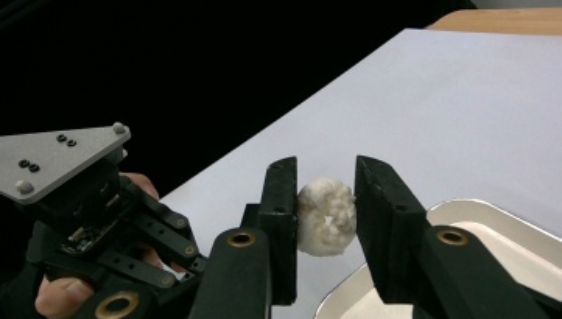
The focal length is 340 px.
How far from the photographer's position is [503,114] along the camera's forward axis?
0.30m

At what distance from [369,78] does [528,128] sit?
0.832ft

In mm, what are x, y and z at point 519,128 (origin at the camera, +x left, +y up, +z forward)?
(-205, 27, 279)

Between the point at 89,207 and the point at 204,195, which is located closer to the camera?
the point at 89,207

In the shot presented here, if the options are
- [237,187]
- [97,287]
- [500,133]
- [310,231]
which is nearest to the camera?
[310,231]

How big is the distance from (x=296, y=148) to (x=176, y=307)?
38.6 centimetres

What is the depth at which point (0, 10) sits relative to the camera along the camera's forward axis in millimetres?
781

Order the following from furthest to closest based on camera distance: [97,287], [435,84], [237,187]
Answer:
1. [237,187]
2. [435,84]
3. [97,287]

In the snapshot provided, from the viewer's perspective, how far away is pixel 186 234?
219mm

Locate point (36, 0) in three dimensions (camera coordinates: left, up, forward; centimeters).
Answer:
(54.3, 35.4, 78.2)

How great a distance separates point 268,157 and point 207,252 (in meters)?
0.15

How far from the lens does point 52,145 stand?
183 millimetres

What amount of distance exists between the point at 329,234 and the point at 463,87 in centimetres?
34.9

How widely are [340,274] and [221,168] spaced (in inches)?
11.53

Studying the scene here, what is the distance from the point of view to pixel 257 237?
2.76 inches

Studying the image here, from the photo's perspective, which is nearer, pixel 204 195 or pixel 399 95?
pixel 399 95

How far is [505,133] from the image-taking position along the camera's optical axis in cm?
28.3

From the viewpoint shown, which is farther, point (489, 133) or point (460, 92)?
point (460, 92)

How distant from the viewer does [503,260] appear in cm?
20.2

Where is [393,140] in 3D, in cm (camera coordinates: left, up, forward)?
(-11.9, 2.0, 35.4)

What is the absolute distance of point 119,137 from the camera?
190 millimetres

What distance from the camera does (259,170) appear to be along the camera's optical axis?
0.45 meters

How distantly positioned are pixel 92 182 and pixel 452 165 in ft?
0.89
